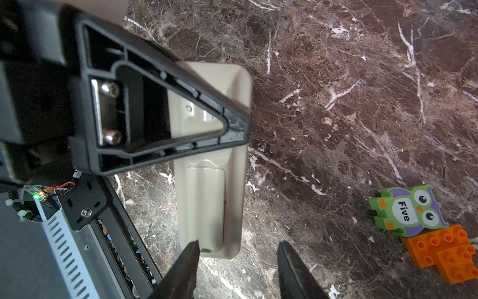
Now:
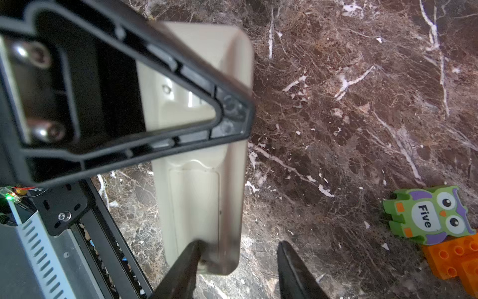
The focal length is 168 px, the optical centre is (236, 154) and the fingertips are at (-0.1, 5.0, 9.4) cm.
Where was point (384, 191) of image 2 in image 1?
[369, 190]
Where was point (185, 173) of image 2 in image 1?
[199, 170]
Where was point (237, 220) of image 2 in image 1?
[239, 213]
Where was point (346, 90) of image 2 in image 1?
[335, 101]
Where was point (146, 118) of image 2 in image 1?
[171, 128]
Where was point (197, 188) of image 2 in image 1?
[208, 182]
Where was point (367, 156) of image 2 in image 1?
[354, 159]
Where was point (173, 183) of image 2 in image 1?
[190, 177]
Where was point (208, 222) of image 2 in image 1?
[216, 212]
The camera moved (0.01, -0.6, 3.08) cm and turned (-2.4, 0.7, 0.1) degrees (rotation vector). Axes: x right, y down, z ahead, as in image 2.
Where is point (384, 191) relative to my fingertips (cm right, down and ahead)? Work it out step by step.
In image 1: (369, 190)
Lens distortion: small
Without the rotation = (369, 190) rotated by (2.4, -0.7, -0.1) degrees = (365, 182)
Shift in x = 365 - 384 = -19 px
Pixels from centre = 365 - 236 = 129 px
Depth = (focal length * move right - pixels from centre * move ahead) / shift = (168 * 0.01 - 129 * 3.08) / (-19) = (1.68 - 397.32) / (-19) = -395.64 / (-19) = 20.8 cm
Right of the camera: about 18.3 cm
Down from the camera: about 4.3 cm
From the fingertips = (right, down, depth) - fingertips = (18.3, 4.3, 20.8) - (-0.1, 5.0, 9.4) = (18.4, -0.7, 11.4) cm
Would the fingertips close on that exact spot? no
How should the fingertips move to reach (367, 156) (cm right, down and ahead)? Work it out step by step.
In image 1: (354, 159)
Lens distortion: small
Without the rotation = (354, 159) rotated by (2.4, -0.7, -0.1) degrees = (351, 152)
Shift in x = 351 - 367 = -16 px
Pixels from centre = 351 - 236 = 115 px
Depth = (focal length * move right - pixels from centre * move ahead) / shift = (168 * 0.01 - 115 * 3.08) / (-16) = (1.68 - 354.2) / (-16) = -352.52 / (-16) = 22.0 cm
Right of the camera = (x - centre x) * depth / focal length = (367 - 236) * 22.0 / 168 = 17.2 cm
Down from the camera = (y - centre y) * depth / focal length = (156 - 154) * 22.0 / 168 = 0.3 cm
From the fingertips = (right, down, depth) - fingertips = (17.2, 0.3, 22.0) - (-0.1, 5.0, 9.4) = (17.3, -4.7, 12.6) cm
Would the fingertips close on that exact spot? no
